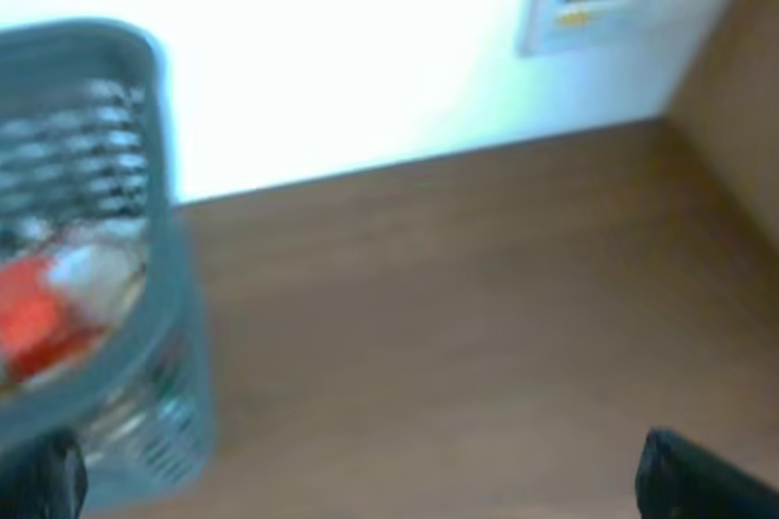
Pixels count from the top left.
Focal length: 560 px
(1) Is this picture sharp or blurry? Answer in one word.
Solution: Blurry
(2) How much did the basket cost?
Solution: I can't tell what the basket cost from a photo.
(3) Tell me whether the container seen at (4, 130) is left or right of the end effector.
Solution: left
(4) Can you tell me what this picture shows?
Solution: It shows a grey-blue plastic basket holding red and whitish items, on a brown surface next to a white wall, with dark gripper tips at the bottom corners.
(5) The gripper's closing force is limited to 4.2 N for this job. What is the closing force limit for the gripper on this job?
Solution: The gripper's closing force is limited to 4.2 N.
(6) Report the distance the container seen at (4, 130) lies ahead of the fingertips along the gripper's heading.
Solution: ~35.1 cm
